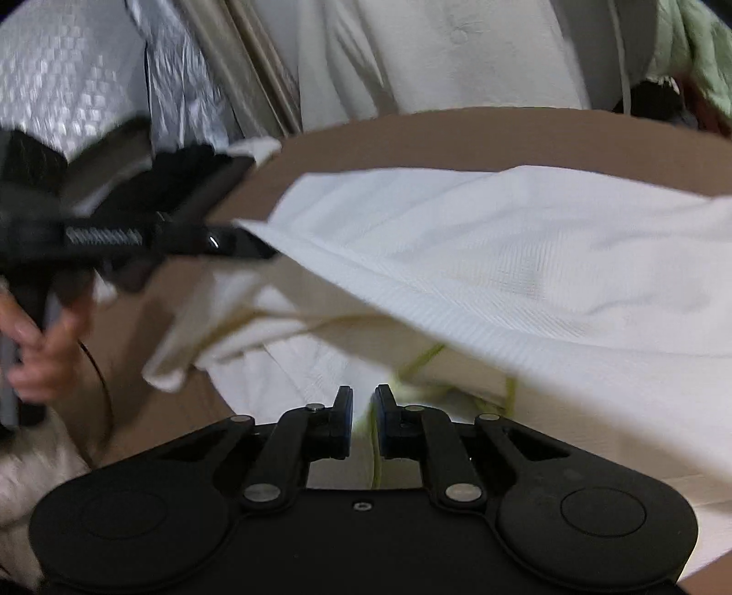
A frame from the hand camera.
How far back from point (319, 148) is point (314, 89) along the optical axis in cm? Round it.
27 cm
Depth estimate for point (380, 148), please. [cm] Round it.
45 cm
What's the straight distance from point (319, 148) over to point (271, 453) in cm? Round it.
61 cm
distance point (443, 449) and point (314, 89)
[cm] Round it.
107 cm
